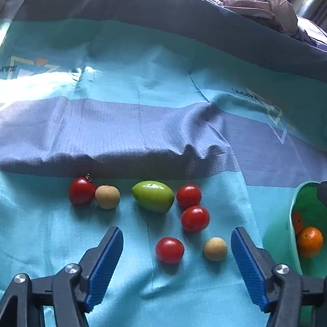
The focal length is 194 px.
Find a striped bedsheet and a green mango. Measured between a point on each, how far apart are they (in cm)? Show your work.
Striped bedsheet: at (147, 109), depth: about 29.6 cm
Green mango: at (153, 196), depth: about 19.4 cm
Difference across the image: about 13.3 cm
Depth difference = 29.6 - 19.4 = 10.2 cm
Distance = sqrt(difference across the image^2 + depth difference^2) = sqrt(13.3^2 + 10.2^2) = 16.8 cm
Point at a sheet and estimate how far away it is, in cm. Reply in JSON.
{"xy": [122, 159], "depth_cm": 20.5}
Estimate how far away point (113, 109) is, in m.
0.273
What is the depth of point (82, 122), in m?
0.238
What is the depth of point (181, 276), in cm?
18.1
